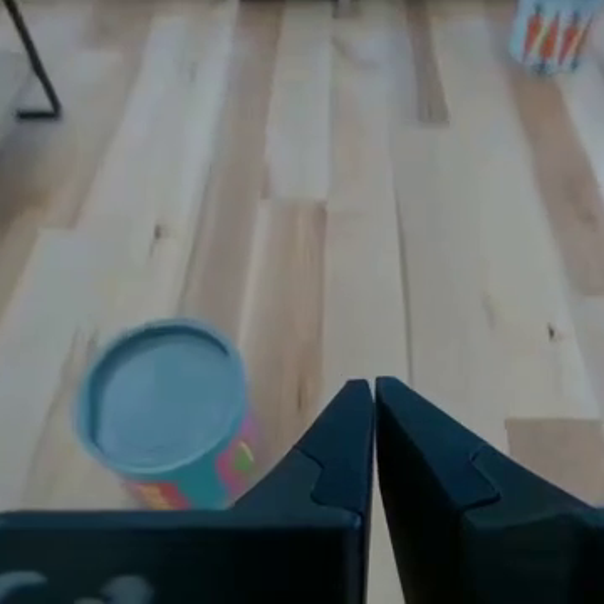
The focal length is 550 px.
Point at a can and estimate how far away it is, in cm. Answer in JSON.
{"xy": [160, 413], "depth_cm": 19.4}
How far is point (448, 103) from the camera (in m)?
0.402
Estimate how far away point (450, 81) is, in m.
0.420
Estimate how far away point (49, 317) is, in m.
0.288
